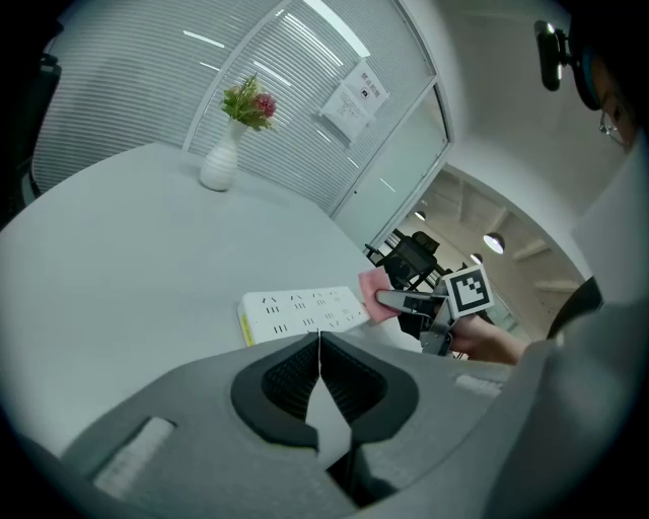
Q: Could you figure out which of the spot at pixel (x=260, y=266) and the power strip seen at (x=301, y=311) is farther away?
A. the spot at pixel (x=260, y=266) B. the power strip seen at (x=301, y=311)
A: A
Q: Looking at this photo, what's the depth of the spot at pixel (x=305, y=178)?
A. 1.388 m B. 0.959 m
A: B
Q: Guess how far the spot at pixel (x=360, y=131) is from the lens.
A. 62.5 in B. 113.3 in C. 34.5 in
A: C
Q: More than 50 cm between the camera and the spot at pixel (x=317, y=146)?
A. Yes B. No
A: A
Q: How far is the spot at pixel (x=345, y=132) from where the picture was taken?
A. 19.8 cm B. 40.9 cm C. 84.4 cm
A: C
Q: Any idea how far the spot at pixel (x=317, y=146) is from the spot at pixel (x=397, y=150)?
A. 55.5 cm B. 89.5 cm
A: B
